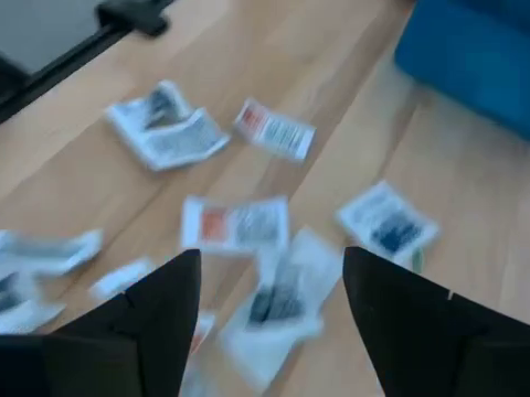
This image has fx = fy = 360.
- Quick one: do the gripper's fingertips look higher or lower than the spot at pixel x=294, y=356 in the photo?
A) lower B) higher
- B
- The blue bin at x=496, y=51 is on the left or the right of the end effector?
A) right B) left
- A
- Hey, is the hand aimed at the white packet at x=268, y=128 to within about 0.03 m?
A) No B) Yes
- B
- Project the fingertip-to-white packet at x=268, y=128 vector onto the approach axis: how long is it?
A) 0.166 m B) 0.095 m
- A
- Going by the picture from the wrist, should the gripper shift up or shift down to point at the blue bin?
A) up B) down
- A
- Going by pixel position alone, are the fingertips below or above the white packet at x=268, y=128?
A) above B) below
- B
